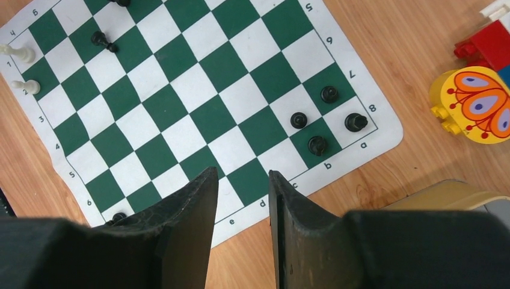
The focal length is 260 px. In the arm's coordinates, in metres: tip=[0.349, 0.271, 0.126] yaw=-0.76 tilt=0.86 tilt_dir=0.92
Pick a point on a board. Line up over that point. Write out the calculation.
Board: pixel (175, 105)
Going straight down, the gripper lands at: (261, 158)
Offset right in the picture ≈ -0.088 m
Offset up in the picture ≈ 0.055 m
Picture right, in the arm's axes = (cos(yaw), sin(yaw)) = (cos(-0.76), sin(-0.76)) = (0.725, -0.689)
Picture up, in the arm's axes = (-sin(yaw), cos(yaw)) = (0.689, 0.725)
Move = offset right * picture right + offset up * picture up = -0.088 * (0.725, -0.689) + 0.055 * (0.689, 0.725) = (-0.026, 0.101) m
Target = tip + move = (0.349, 0.271) + (-0.026, 0.101) = (0.323, 0.372) m
Length of the move = sqrt((-0.026)^2 + 0.101^2) = 0.104 m
Lined up before the move (within 0.02 m)? 0.104 >= 0.02, so no
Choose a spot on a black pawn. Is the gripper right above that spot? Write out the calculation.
Black pawn: pixel (98, 38)
Going straight down, the gripper lands at: (261, 158)
Offset right in the picture ≈ -0.166 m
Offset up in the picture ≈ 0.124 m
Picture right, in the arm's axes = (cos(yaw), sin(yaw)) = (cos(-0.76), sin(-0.76)) = (0.725, -0.689)
Picture up, in the arm's axes = (-sin(yaw), cos(yaw)) = (0.689, 0.725)
Move = offset right * picture right + offset up * picture up = -0.166 * (0.725, -0.689) + 0.124 * (0.689, 0.725) = (-0.035, 0.204) m
Target = tip + move = (0.349, 0.271) + (-0.035, 0.204) = (0.314, 0.475) m
Length of the move = sqrt((-0.035)^2 + 0.204^2) = 0.207 m
Lined up (within 0.02 m)? 0.207 >= 0.02, so no
